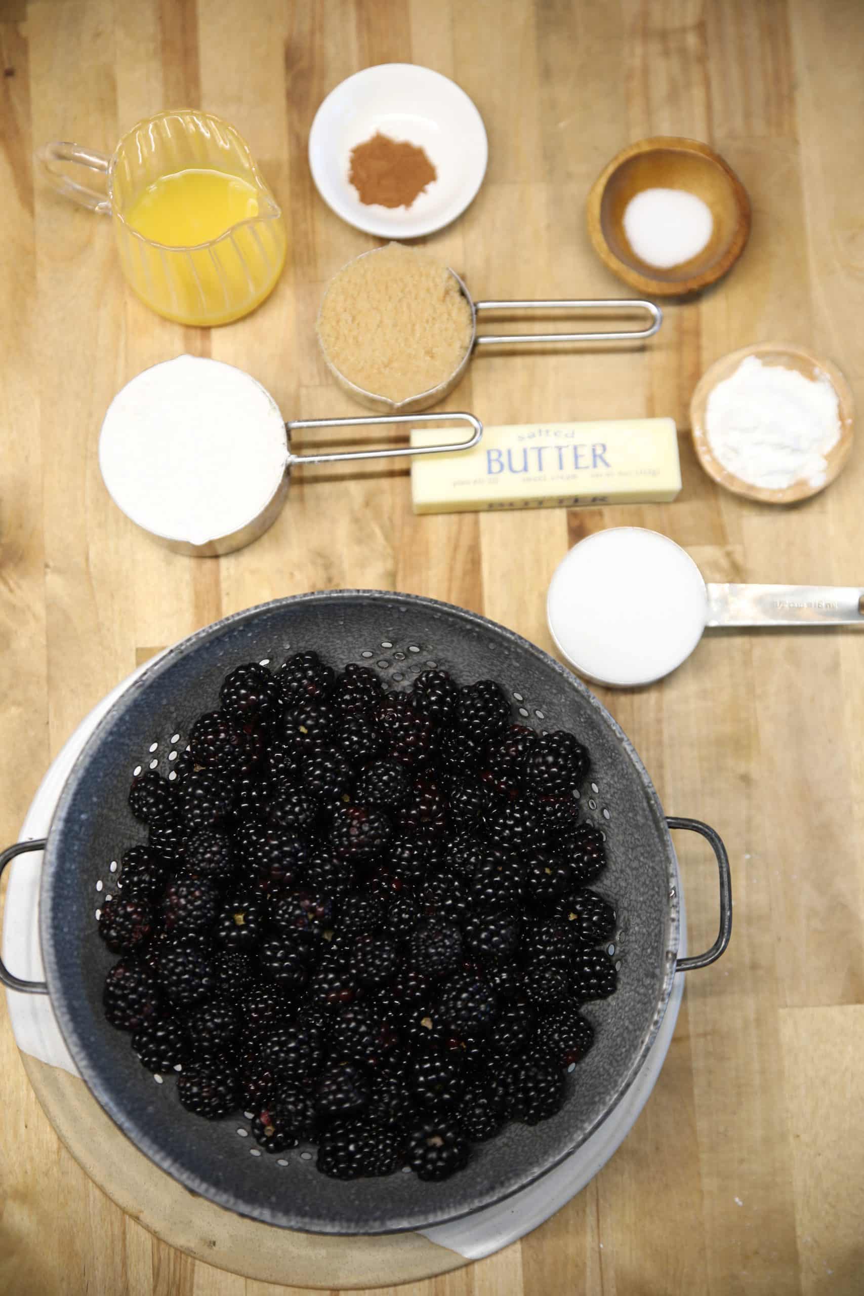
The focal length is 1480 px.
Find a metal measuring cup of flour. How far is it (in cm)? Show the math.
Location: (220, 454)
Endpoints: (101, 461), (480, 438)
Apparent span = √((480 − 101)² + (461 − 438)²) = 380 px
Real span ≈ 16.4 cm
Depth = focal length × real span ÷ apparent span = 1480 × 16.4 ÷ 380 = 63.9 cm
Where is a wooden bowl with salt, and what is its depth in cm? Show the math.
Location: (668, 175)
Endpoints: (594, 181), (744, 244)
Apparent span = √((744 − 594)² + (244 − 181)²) = 163 px
Real span ≈ 7.3 cm
Depth = focal length × real span ÷ apparent span = 1480 × 7.3 ÷ 163 = 66.3 cm
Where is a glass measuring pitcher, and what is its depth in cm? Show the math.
Location: (184, 210)
Endpoints: (60, 140), (262, 301)
Apparent span = √((262 − 60)² + (301 − 140)²) = 258 px
Real span ≈ 11.3 cm
Depth = focal length × real span ÷ apparent span = 1480 × 11.3 ÷ 258 = 64.8 cm
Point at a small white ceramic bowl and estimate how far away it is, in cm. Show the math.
Location: (411, 122)
Endpoints: (315, 118), (485, 172)
Apparent span = √((485 − 315)² + (172 − 118)²) = 178 px
Real span ≈ 8.1 cm
Depth = focal length × real span ÷ apparent span = 1480 × 8.1 ÷ 178 = 67.3 cm
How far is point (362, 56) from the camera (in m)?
0.681
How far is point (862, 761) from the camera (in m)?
0.664
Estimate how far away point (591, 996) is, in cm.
56.5
